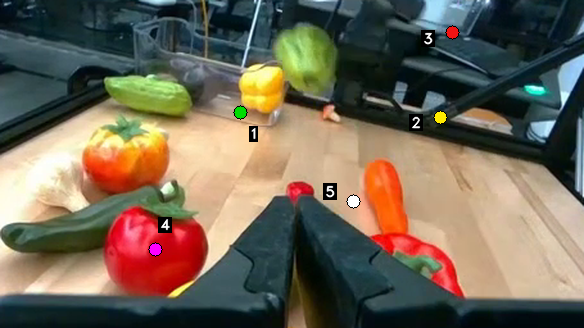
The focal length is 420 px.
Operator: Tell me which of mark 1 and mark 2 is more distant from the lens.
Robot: mark 2
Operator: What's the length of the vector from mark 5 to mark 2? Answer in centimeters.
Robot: 34.7 cm
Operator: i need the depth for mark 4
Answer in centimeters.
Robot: 27.5 cm
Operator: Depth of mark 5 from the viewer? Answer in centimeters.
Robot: 49.4 cm
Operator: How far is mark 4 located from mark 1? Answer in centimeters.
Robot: 38.7 cm
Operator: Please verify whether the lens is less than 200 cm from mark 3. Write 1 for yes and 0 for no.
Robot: 1
